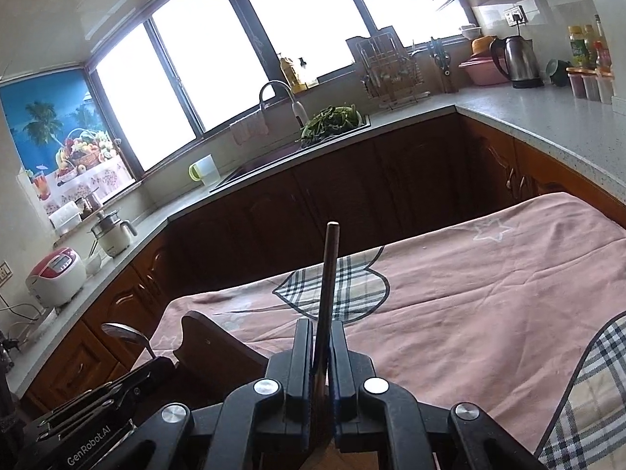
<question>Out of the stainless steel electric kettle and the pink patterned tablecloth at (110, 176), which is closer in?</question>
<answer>The stainless steel electric kettle.</answer>
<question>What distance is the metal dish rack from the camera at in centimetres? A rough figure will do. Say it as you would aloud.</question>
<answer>One hundred twenty-four centimetres.</answer>
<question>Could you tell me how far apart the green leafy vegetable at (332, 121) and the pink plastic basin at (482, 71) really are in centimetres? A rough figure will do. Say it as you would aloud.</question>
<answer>Eighty centimetres.</answer>
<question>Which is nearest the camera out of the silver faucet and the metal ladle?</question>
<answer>The metal ladle.</answer>
